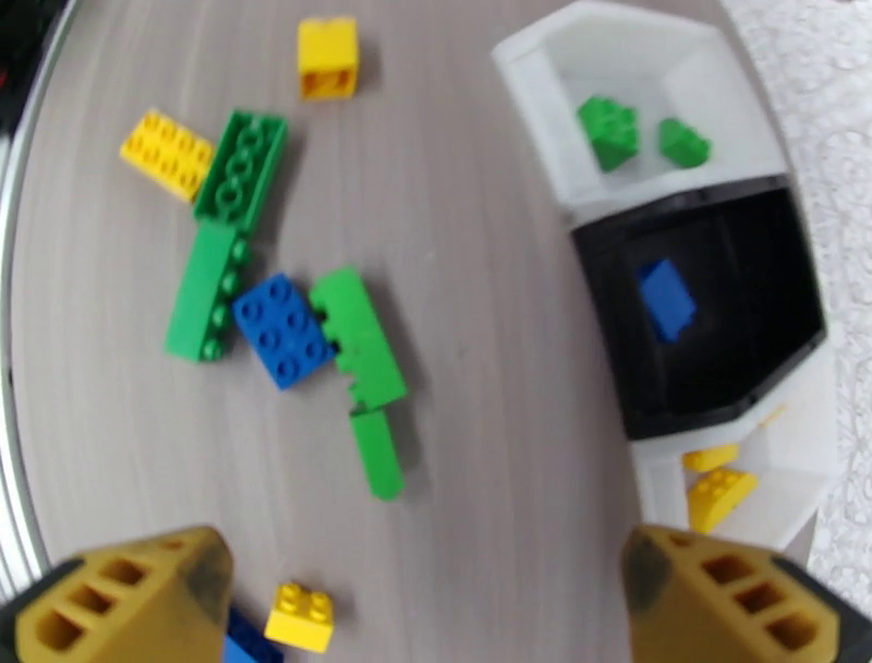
So in this shot, is the black bin at [699, 199] right or left of the blue brick at [281, 328]? Answer: right
Should the gripper go down or up in the frame to narrow its gap to the black bin at [699, 199]? Answer: up
If the long green brick at [363, 338] were picked up and set down at the black bin at [699, 199], which way would it have moved across the image: left or right? Answer: right
To get to the black bin at [699, 199], what vertical direction in the photo does the long green brick at [363, 338] need to move in? Answer: up
With the blue brick at [281, 328] as the fixed target, is the black bin at [699, 199] moved down or up in the image? Answer: down
